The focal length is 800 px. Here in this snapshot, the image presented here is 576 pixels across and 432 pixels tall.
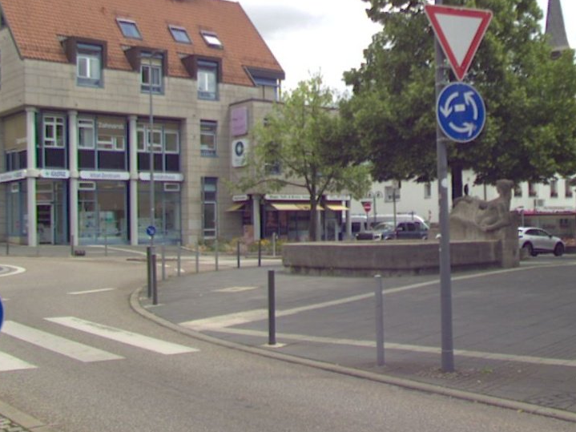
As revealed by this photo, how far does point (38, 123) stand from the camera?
4351cm

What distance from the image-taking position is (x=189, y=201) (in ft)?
155

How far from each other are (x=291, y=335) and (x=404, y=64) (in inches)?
706

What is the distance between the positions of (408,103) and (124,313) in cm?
1437

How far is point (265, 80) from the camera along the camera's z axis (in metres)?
52.8

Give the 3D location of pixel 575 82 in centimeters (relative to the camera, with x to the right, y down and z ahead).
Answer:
(960, -429, 2600)

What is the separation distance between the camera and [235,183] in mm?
48712

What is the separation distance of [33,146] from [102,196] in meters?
4.69

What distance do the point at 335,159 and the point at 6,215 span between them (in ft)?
75.5

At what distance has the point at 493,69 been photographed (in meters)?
26.2

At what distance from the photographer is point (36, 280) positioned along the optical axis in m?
24.5

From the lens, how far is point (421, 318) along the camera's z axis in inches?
478

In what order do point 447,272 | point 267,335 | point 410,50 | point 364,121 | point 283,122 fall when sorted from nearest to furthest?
point 267,335, point 447,272, point 364,121, point 410,50, point 283,122

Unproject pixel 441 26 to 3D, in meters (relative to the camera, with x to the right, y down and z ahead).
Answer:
(1.53, -1.84, 7.88)

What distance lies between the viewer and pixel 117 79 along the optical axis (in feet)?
146

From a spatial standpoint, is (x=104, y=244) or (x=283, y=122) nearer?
(x=104, y=244)

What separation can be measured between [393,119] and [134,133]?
22.6m

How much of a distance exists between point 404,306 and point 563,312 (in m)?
2.75

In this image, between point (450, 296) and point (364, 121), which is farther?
point (364, 121)

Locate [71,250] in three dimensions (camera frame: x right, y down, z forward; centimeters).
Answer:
(-1139, 176, 4309)

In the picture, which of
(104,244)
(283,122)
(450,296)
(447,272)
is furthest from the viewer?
(283,122)

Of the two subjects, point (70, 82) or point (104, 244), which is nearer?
point (104, 244)

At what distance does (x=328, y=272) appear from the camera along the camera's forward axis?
19090 mm
